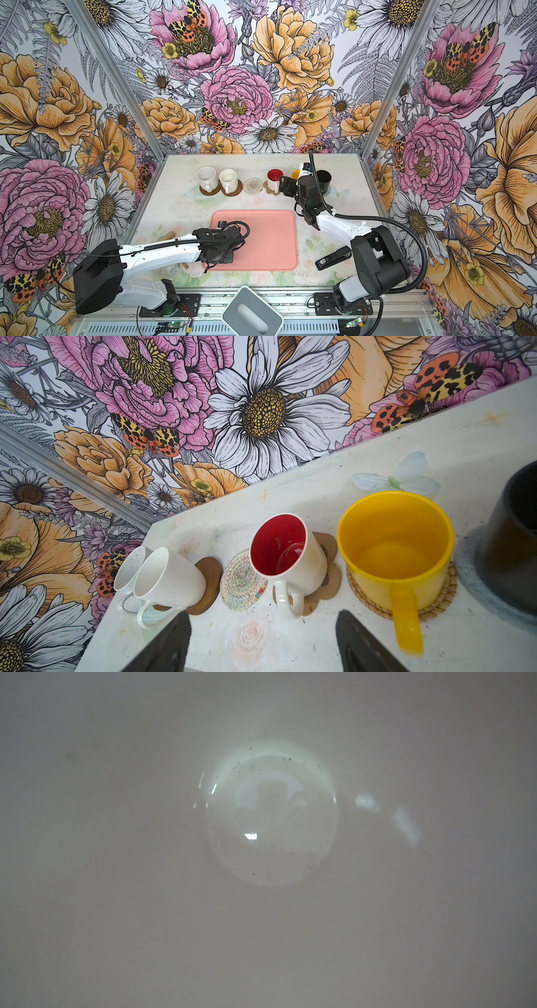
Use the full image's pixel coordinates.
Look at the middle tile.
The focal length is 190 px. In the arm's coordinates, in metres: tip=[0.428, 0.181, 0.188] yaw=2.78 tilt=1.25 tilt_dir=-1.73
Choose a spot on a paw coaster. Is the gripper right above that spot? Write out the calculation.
Paw coaster: at (333, 580)
Going straight down, the gripper lands at: (347, 659)
Gap right in the picture ≈ 0.008 m, ignoring height (the point only appears left of the landing spot because of the viewpoint)
Gap up in the picture ≈ 0.081 m
Picture right, in the arm's axes = (cos(yaw), sin(yaw)) = (cos(2.78), sin(2.78)) = (-0.935, 0.354)
Picture up, in the arm's axes = (-sin(yaw), cos(yaw)) = (-0.354, -0.935)
Move = gap right × picture right + gap up × picture up = 0.008 × (-0.935, 0.354) + 0.081 × (-0.354, -0.935) = (-0.036, -0.073) m
Goal = tip + move = (0.428, 0.181) + (-0.036, -0.073) = (0.392, 0.108) m
Length of the move = √((-0.036)² + (-0.073)²) = 0.081 m
Lined up (within 0.02 m)? 0.081 ≥ 0.02, so no
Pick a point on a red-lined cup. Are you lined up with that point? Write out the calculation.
Red-lined cup: at (286, 558)
Going straight down, the gripper lands at: (347, 659)
Gap right in the picture ≈ -0.052 m
Gap up in the picture ≈ 0.124 m
Picture right, in the arm's axes = (cos(yaw), sin(yaw)) = (cos(2.78), sin(2.78)) = (-0.935, 0.354)
Picture up, in the arm's axes = (-sin(yaw), cos(yaw)) = (-0.354, -0.935)
Move = gap right × picture right + gap up × picture up = -0.052 × (-0.935, 0.354) + 0.124 × (-0.354, -0.935) = (0.005, -0.134) m
Goal = tip + move = (0.428, 0.181) + (0.005, -0.134) = (0.433, 0.047) m
Length of the move = √(0.005² + (-0.134)²) = 0.134 m
Lined up (within 0.02 m)? 0.134 ≥ 0.02, so no
